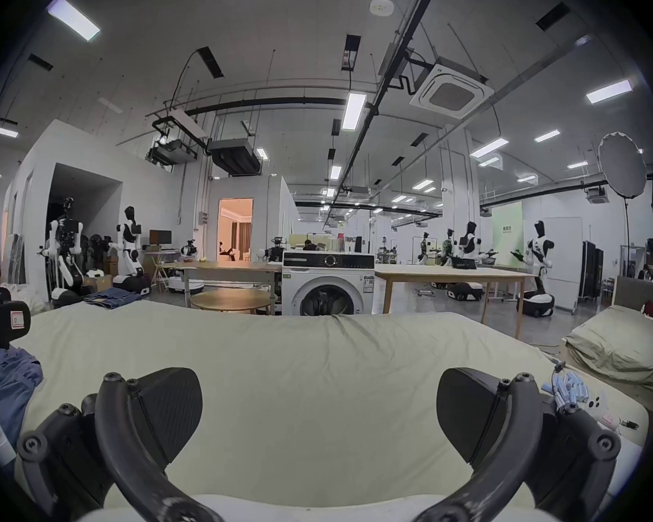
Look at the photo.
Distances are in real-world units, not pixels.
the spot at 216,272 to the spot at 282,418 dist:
1.3 meters.
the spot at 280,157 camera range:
8.6 meters.
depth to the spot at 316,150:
8.3 meters.
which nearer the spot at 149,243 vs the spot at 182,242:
The spot at 149,243.
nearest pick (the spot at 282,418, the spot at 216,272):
The spot at 282,418.
